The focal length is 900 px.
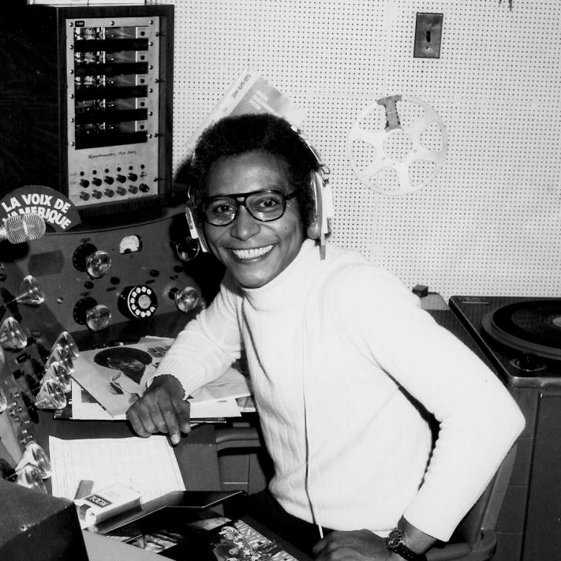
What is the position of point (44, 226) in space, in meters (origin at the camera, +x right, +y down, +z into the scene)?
(-0.44, -0.10, 1.68)

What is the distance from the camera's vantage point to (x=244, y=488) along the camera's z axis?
95.1 inches

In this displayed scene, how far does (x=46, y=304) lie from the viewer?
6.88 feet

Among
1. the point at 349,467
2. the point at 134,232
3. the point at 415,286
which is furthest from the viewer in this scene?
the point at 415,286

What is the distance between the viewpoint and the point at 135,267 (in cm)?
228

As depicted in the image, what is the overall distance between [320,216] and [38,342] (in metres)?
0.71

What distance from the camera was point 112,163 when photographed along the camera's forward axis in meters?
2.26

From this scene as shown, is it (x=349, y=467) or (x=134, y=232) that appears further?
(x=134, y=232)

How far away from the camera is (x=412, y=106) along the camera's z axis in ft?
8.79

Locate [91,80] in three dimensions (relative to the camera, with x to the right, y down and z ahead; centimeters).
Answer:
(-45, -47, 216)

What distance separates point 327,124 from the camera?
2.67m

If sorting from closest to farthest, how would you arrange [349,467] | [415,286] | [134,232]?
[349,467], [134,232], [415,286]

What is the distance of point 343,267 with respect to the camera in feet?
5.94

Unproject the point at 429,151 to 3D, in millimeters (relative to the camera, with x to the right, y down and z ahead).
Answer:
(445, -383, 2723)

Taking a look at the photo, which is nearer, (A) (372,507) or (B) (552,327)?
(A) (372,507)

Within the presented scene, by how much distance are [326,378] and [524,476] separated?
0.87 meters

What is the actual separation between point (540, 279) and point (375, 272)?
1.32 m

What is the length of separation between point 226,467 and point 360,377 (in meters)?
0.81

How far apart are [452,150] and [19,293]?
1389 mm

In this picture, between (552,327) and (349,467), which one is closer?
(349,467)

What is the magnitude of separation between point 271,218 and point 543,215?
1.38 meters

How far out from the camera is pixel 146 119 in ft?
7.59

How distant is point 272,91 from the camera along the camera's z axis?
2.64 meters
